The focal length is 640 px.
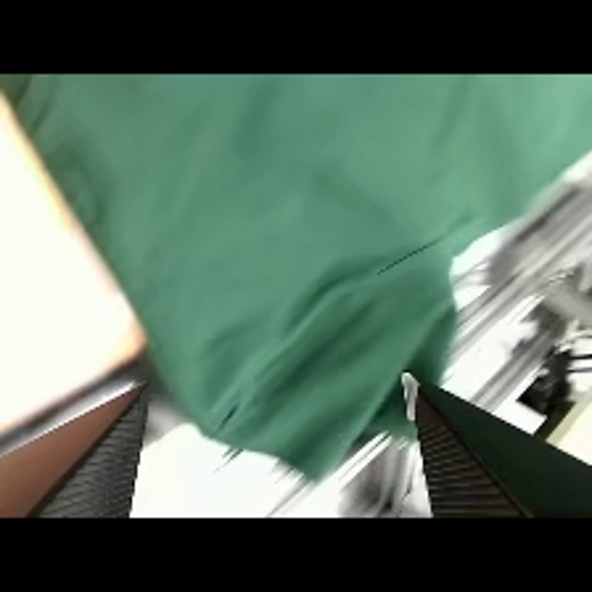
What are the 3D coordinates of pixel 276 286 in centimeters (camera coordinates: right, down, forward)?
(0.0, -0.8, 26.4)

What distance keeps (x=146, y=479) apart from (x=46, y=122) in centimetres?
15.1

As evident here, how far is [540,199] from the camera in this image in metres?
0.462

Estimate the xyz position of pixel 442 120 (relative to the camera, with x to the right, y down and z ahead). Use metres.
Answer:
(0.082, -0.091, 0.311)

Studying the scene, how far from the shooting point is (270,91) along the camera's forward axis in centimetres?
22.4

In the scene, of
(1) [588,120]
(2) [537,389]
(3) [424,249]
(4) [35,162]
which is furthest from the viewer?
(2) [537,389]

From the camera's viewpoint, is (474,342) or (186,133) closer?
(186,133)

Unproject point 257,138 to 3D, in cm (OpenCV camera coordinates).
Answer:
(-0.7, -6.1, 22.9)

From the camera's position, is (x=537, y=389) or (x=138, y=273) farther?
(x=537, y=389)

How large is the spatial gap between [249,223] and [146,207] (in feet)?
0.155

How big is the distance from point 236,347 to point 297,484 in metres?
0.147

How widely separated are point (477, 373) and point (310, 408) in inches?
11.23

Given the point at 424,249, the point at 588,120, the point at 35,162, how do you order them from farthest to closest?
the point at 588,120 → the point at 424,249 → the point at 35,162

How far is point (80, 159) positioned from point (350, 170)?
0.126m

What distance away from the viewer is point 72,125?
0.587 feet

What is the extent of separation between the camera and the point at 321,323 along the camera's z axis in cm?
29.0

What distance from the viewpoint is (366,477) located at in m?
0.449

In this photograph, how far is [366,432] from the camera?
38.7 cm

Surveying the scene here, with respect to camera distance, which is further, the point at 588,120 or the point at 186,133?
the point at 588,120

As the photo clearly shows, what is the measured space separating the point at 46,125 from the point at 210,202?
0.065 m

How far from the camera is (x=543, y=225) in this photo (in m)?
0.492

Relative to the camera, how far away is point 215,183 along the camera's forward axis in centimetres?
22.3

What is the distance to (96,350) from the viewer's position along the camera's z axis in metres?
0.224
